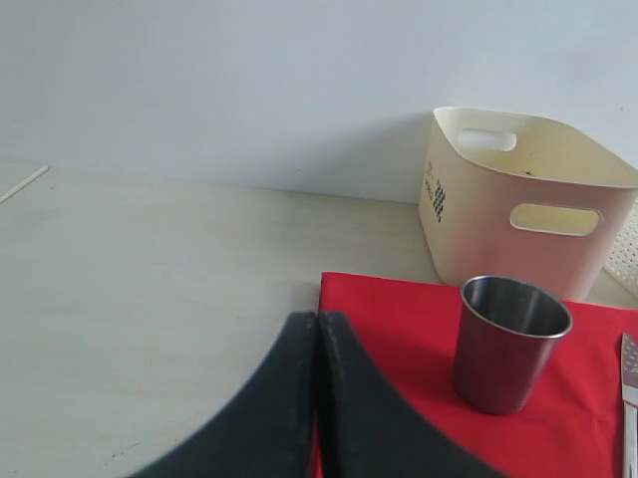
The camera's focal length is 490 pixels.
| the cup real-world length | 9.9 centimeters |
